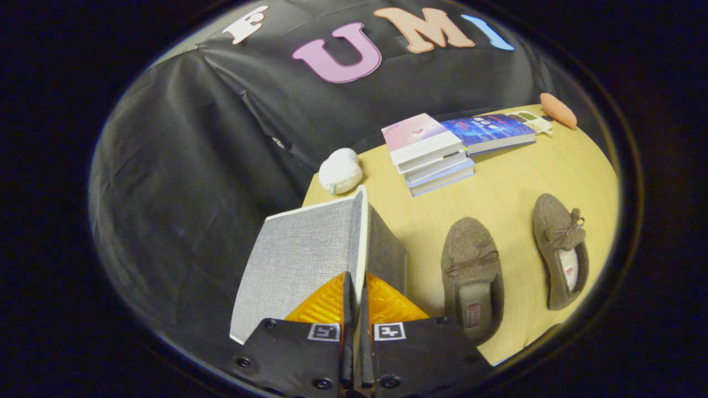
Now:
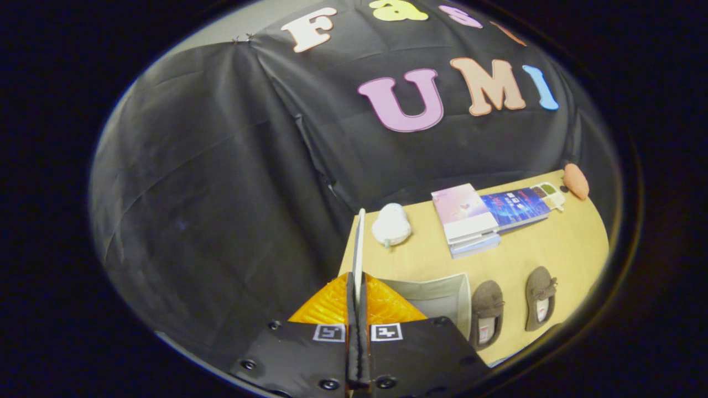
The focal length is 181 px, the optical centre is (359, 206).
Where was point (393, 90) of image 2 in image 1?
[325, 47]
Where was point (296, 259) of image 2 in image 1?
[245, 223]
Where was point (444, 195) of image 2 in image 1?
[395, 127]
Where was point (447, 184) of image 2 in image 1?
hidden
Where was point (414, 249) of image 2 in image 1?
[367, 193]
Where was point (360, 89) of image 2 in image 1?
[294, 55]
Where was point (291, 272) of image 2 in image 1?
[241, 237]
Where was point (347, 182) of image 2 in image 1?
[301, 142]
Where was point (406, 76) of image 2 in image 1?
[334, 33]
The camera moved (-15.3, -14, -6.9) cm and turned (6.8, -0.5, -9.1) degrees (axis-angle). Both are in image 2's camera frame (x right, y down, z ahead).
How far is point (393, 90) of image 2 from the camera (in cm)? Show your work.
In image 1: (325, 47)
Lens distortion: too large to triangulate
Depth ≈ 55.3 cm
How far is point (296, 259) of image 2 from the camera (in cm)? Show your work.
In image 1: (245, 223)
Lens distortion: too large to triangulate
Depth ≈ 55.4 cm
